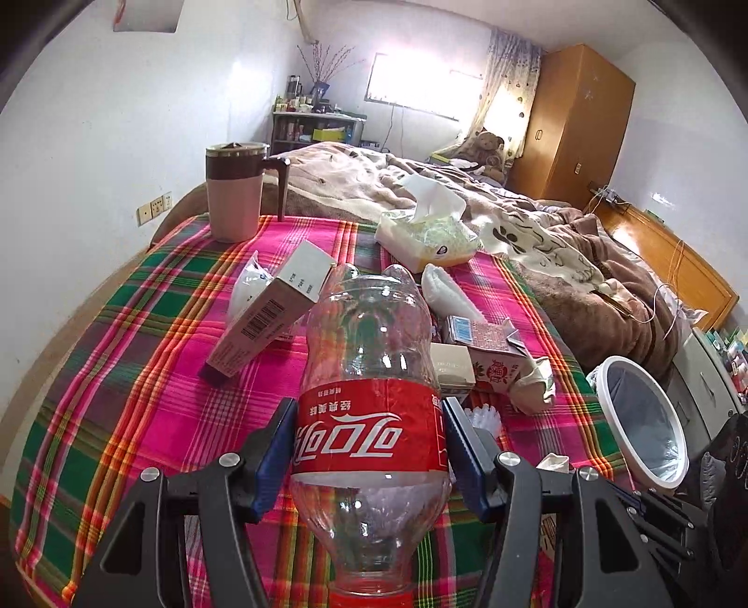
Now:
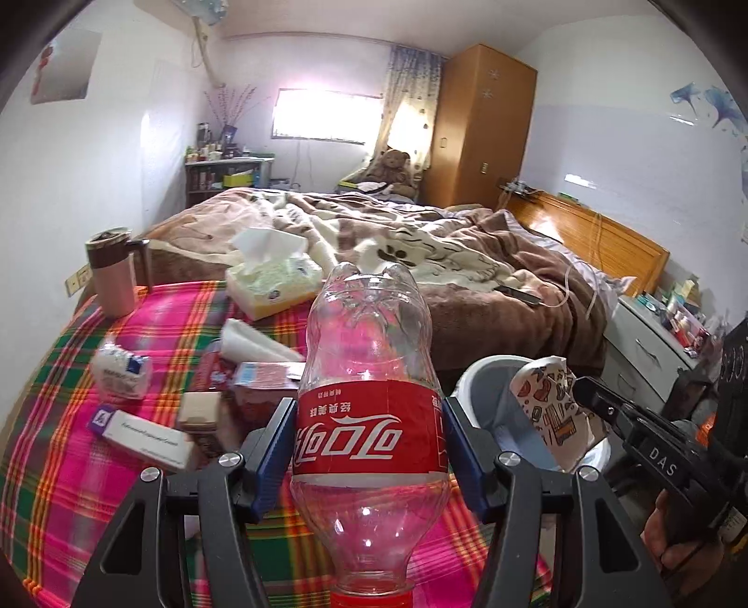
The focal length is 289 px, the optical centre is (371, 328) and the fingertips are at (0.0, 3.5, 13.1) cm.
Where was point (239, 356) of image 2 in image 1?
[447, 308]
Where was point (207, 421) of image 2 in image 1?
[464, 380]
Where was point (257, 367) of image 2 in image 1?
[470, 324]
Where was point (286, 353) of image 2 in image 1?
[480, 314]
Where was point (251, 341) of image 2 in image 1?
[456, 294]
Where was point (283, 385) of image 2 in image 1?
[503, 347]
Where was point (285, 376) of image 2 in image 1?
[504, 338]
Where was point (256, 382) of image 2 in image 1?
[475, 341]
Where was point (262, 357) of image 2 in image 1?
[467, 314]
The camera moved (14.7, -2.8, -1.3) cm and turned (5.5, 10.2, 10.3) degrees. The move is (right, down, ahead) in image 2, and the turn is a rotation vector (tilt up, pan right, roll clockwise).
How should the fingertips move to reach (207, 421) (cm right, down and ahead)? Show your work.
Same point in image 1: (464, 380)
Lens distortion: too large to triangulate
Depth ≈ 17.4 cm
Right of the camera ≈ -11.6 cm
Down from the camera ≈ 6.5 cm
From the fingertips = (right, down, depth) − fingertips = (-11.6, 6.5, 17.4) − (0.0, 3.5, 13.1) = (-11.6, 3.0, 4.3) cm
If I closed now, would that point be between the fingertips? no
